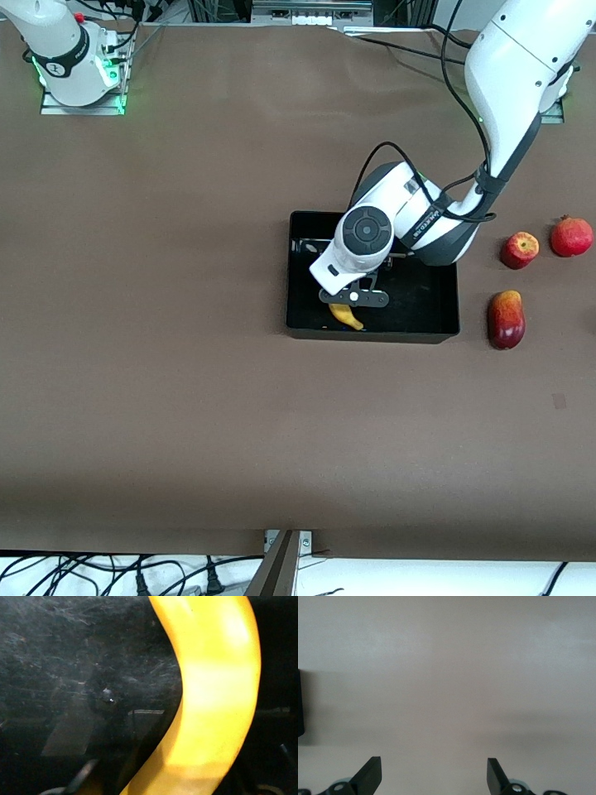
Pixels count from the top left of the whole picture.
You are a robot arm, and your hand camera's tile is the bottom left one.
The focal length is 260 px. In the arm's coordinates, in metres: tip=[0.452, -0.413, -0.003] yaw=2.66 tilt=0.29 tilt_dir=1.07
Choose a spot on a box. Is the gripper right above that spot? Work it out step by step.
Box: pixel (37, 641)
Spot straight below the gripper: (167, 765)
Gap right in the image ≈ -0.067 m
Gap up in the image ≈ 0.083 m
Image right, in the arm's axes = (cos(yaw), sin(yaw)) = (cos(2.66), sin(2.66)) = (-0.886, 0.463)
Image up, in the arm's axes = (-sin(yaw), cos(yaw)) = (-0.463, -0.886)
Move = gap right * image right + gap up * image up = -0.067 * (-0.886, 0.463) + 0.083 * (-0.463, -0.886) = (0.021, -0.105) m
New position = tip + move = (0.452, -0.413) + (0.021, -0.105) = (0.473, -0.518) m
Distance to move = sqrt(0.021^2 + (-0.105)^2) = 0.107 m
Lined up (within 0.02 m)? 0.107 >= 0.02, so no
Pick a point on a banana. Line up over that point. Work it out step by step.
Banana: pixel (200, 687)
Spot straight below the gripper: (167, 765)
Gap right in the image ≈ 0.019 m
Gap up in the image ≈ 0.072 m
Image right, in the arm's axes = (cos(yaw), sin(yaw)) = (cos(2.66), sin(2.66)) = (-0.886, 0.463)
Image up, in the arm's axes = (-sin(yaw), cos(yaw)) = (-0.463, -0.886)
Move = gap right * image right + gap up * image up = 0.019 * (-0.886, 0.463) + 0.072 * (-0.463, -0.886) = (-0.050, -0.055) m
New position = tip + move = (0.452, -0.413) + (-0.050, -0.055) = (0.402, -0.468) m
Distance to move = sqrt((-0.050)^2 + (-0.055)^2) = 0.074 m
Lined up before moving (within 0.02 m)? 0.074 >= 0.02, so no
